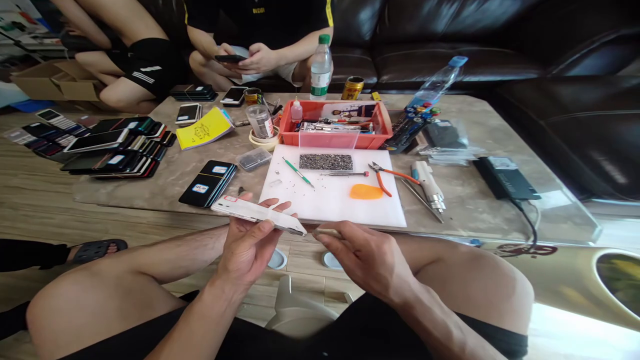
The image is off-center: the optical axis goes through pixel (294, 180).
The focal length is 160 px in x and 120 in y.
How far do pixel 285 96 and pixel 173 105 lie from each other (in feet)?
1.877

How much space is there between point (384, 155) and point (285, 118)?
0.346 m

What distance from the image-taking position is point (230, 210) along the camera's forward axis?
219 millimetres

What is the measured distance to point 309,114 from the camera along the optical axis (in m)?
0.566

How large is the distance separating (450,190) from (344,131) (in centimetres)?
36.8

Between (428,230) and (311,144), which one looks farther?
(311,144)

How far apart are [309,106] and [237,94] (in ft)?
2.087

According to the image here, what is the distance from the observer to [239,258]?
207 millimetres

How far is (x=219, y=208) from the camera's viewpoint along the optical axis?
21.5 cm

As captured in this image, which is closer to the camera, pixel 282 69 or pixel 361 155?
pixel 361 155

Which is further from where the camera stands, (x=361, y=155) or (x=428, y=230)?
(x=361, y=155)

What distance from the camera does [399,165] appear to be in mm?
472

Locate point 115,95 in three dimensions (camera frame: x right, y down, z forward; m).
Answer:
(-1.174, -0.738, 1.021)

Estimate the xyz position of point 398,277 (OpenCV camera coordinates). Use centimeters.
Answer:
(12.0, 14.8, 17.8)

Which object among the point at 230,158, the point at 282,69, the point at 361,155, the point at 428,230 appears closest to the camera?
the point at 428,230

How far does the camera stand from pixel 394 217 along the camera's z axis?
0.361 m

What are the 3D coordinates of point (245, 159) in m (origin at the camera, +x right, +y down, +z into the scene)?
(-0.155, -0.088, 0.502)

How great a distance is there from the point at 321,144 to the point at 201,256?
0.531 meters

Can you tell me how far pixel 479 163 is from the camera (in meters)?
0.472

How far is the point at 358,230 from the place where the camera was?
0.692 feet

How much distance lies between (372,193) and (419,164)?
20.2 centimetres

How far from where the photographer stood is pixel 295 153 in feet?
1.594

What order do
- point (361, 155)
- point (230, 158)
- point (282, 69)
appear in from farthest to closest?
point (282, 69)
point (230, 158)
point (361, 155)
